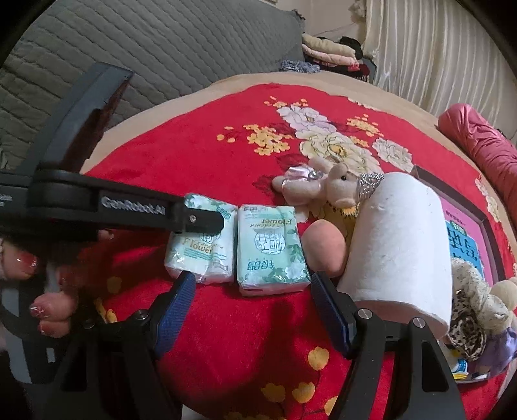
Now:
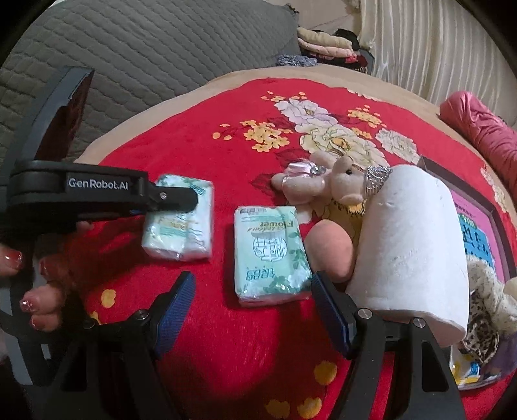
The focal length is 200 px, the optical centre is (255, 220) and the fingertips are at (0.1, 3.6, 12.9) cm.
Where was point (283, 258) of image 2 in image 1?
[281, 252]
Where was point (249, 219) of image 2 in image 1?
[252, 216]
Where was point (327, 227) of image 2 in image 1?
[323, 227]
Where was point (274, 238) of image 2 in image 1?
[274, 234]
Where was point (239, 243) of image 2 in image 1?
[242, 238]
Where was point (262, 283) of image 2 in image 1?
[262, 273]
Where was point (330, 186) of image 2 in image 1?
[326, 190]
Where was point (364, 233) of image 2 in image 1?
[356, 233]
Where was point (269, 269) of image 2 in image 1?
[269, 261]
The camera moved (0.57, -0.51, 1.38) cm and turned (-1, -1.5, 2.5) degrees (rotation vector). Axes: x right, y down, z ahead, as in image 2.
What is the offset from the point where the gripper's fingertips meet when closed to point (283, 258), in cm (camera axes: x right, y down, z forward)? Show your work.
Same point in image 1: (281, 252)
Lens distortion: small
Corrected for the turn = (281, 252) rotated by (1, 1.5, -2.5) degrees = (288, 247)
Disparity in y = 247 − 258 = -11 px
Pixels from centre = 247 − 220 = 27 px
Depth = (focal length × move down − pixels from centre × move ahead) / disparity = (200 × (-0.51) − 27 × 1.38) / (-11) = (-102 − 37.26) / (-11) = -139.26 / (-11) = 12.7 cm
Right of the camera = (x − centre x) × depth / focal length = (283 − 255) × 12.7 / 200 = 1.8 cm
Down from the camera = (y − centre y) × depth / focal length = (258 − 220) × 12.7 / 200 = 2.4 cm
Offset = (right, down, depth) − fingertips = (1.8, 2.4, 12.7) − (0.1, 3.6, 12.9) = (1.7, -1.2, -0.2) cm
Between the fingers? maybe
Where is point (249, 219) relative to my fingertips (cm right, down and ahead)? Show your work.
Same point in image 1: (252, 216)
Lens distortion: small
Corrected for the turn = (252, 216) rotated by (1, 1.5, -2.5) degrees = (257, 213)
Disparity in x = 257 − 249 = 8 px, too small to triangulate
Depth ≈ 15.3 cm
Right of the camera = (x − centre x) × depth / focal length = (249 − 255) × 15.3 / 200 = -0.5 cm
Down from the camera = (y − centre y) × depth / focal length = (219 − 220) × 15.3 / 200 = -0.1 cm
Offset = (right, down, depth) − fingertips = (-0.5, -0.1, 15.3) − (0.1, 3.6, 12.9) = (-0.6, -3.7, 2.4) cm
Between the fingers? no
